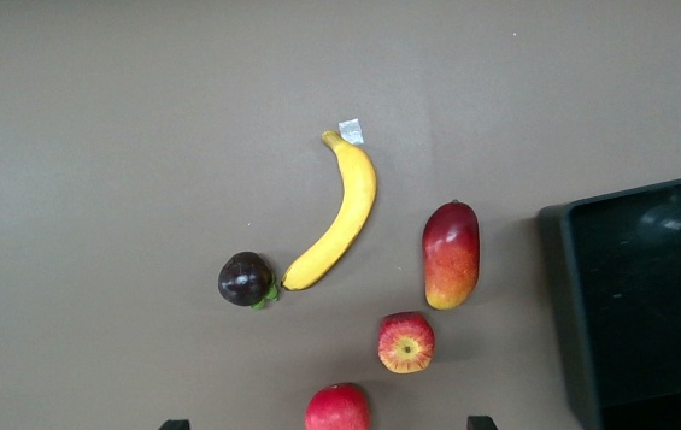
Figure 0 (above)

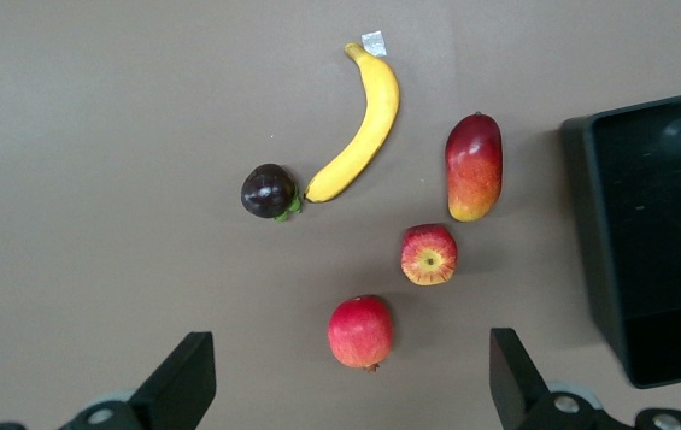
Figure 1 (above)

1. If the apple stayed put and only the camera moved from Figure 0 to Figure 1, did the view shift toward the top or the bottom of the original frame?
The bottom
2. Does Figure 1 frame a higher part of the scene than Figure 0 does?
No
